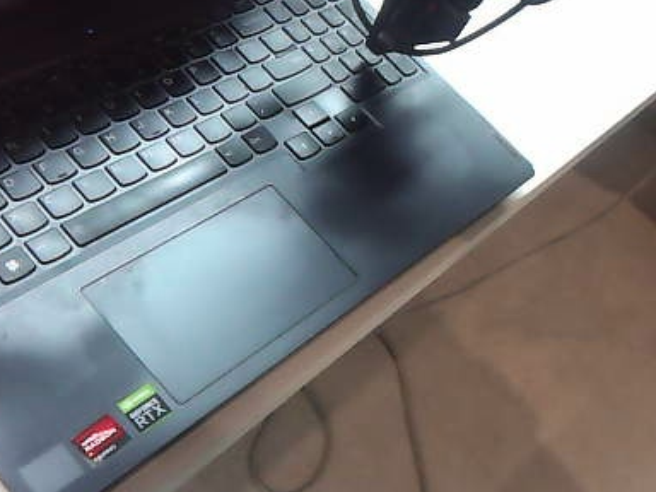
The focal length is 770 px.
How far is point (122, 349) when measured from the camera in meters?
0.371

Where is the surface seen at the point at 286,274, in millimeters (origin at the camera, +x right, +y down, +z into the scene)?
(-22, 15, 415)

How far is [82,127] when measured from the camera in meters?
0.436

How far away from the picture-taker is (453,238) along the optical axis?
0.475 meters

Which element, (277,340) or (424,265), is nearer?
(277,340)

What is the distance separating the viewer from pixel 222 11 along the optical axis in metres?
0.513

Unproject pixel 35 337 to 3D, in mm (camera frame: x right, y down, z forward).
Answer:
(-132, 42, 365)

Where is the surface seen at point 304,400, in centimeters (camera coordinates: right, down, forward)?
(-3.7, 24.4, 121.6)

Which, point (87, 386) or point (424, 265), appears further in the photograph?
point (424, 265)

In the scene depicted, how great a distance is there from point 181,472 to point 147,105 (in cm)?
20.8

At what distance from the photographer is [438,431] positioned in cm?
123.6

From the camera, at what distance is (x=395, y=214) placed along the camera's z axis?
45.6 centimetres

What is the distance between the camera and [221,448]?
382 mm

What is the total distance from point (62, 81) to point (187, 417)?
0.207m

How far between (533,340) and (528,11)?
85.8cm

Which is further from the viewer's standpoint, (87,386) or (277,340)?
(277,340)

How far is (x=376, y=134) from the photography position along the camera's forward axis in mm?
488

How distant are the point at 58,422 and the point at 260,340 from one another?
98 mm

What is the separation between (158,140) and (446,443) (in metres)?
0.915

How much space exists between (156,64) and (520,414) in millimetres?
997

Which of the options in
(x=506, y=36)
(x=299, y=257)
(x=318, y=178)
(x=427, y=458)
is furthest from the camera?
(x=427, y=458)

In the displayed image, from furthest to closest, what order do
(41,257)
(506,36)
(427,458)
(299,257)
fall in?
1. (427,458)
2. (506,36)
3. (299,257)
4. (41,257)

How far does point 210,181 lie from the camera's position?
0.438 metres
